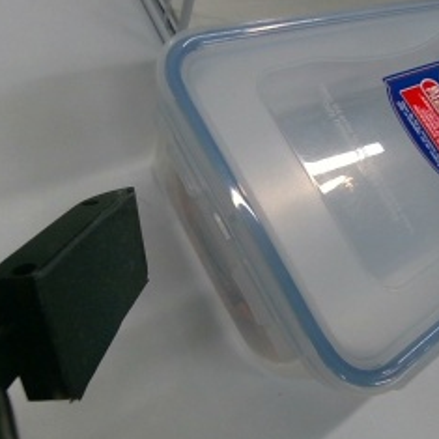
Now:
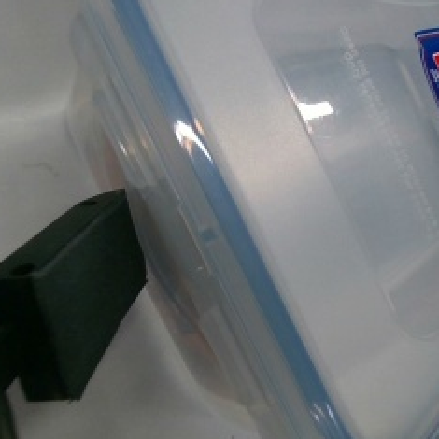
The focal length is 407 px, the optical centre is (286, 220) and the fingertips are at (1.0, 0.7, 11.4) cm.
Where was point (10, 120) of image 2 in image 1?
[119, 171]
